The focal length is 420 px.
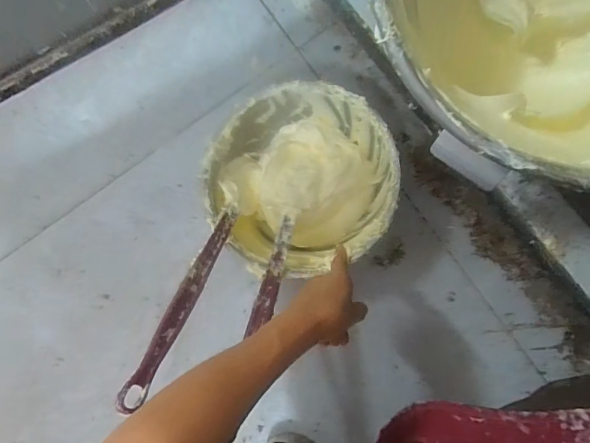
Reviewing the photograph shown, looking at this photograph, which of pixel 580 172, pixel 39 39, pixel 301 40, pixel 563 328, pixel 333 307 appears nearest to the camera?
pixel 580 172

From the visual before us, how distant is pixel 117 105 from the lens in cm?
76.1

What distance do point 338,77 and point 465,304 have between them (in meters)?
0.409

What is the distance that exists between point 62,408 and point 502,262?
0.747m

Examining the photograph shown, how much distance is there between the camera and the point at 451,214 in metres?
0.662

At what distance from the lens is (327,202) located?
60.6cm

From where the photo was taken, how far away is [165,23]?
2.345 ft

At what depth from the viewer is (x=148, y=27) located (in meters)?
0.721

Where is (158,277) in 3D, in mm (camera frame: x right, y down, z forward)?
(-234, 96, 718)

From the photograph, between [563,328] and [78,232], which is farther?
[78,232]

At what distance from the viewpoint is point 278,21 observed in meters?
0.727

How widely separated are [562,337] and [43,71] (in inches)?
33.08

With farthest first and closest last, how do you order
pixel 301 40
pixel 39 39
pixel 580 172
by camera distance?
pixel 301 40 > pixel 39 39 > pixel 580 172

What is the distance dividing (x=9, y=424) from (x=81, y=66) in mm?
625

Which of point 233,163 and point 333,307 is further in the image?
point 233,163

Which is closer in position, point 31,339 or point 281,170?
point 281,170

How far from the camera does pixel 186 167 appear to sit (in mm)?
720

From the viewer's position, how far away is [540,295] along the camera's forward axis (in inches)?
24.75

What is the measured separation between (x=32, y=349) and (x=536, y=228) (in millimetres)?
793

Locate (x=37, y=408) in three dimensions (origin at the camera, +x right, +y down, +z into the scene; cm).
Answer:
(-43.2, 31.4, 70.2)

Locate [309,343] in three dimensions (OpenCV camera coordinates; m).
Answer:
(0.014, 0.117, 0.401)

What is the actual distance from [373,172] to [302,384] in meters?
0.341

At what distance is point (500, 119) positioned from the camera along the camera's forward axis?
332 millimetres
